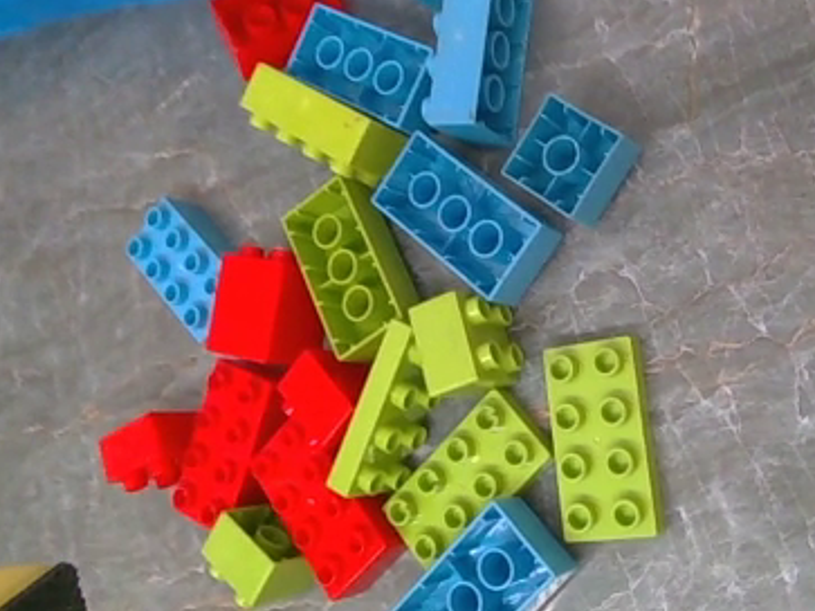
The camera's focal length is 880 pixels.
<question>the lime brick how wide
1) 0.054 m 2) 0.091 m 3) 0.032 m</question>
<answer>3</answer>
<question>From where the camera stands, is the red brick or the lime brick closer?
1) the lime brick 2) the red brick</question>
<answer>1</answer>
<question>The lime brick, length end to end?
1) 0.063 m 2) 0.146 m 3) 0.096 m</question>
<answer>1</answer>
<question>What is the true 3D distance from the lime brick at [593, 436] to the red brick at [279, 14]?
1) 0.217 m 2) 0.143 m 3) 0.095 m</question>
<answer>1</answer>
